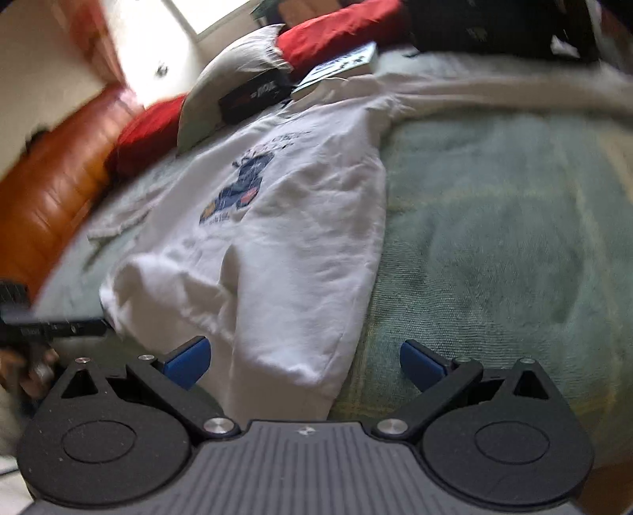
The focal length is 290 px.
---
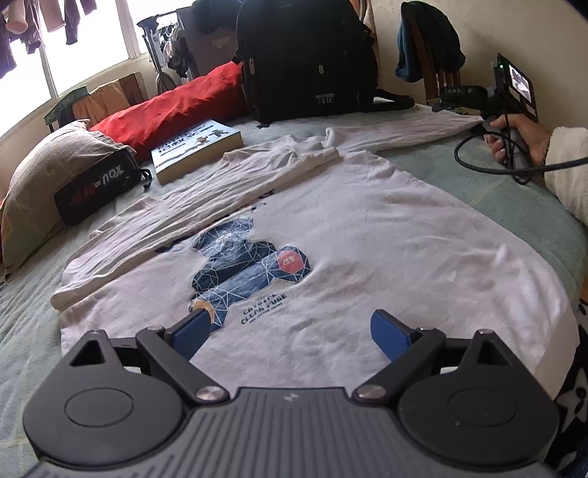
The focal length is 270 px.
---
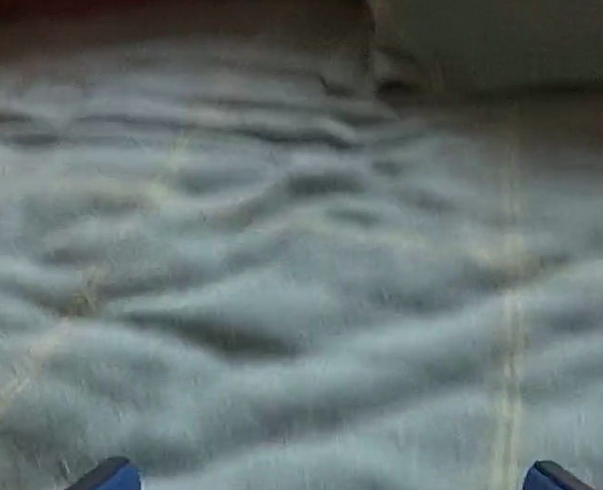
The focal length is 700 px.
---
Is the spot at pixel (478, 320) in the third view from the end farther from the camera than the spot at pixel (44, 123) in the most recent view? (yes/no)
No
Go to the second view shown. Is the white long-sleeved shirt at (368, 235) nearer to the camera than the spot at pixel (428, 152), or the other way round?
The white long-sleeved shirt at (368, 235)
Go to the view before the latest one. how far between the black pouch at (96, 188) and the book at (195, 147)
0.237 m
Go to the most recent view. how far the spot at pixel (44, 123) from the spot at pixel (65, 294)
0.162 m
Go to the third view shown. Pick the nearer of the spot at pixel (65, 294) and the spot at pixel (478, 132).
The spot at pixel (65, 294)
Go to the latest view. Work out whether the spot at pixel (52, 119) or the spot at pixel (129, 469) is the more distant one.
The spot at pixel (52, 119)
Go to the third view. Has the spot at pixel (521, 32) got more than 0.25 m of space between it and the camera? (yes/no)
Yes
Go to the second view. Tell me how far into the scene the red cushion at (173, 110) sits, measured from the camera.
0.678 m
